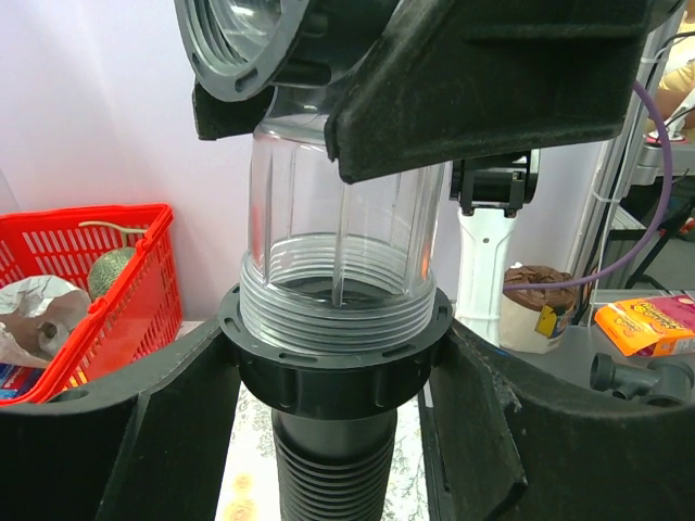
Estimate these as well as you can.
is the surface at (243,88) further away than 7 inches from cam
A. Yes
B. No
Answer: B
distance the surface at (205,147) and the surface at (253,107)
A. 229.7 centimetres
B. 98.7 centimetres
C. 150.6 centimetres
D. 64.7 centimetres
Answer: D
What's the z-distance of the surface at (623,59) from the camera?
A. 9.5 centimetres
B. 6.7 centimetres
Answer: A
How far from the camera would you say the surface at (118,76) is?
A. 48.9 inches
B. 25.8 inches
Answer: B
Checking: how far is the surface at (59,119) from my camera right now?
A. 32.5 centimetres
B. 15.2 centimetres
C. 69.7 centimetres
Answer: C
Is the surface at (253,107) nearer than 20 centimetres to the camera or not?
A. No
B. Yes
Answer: B
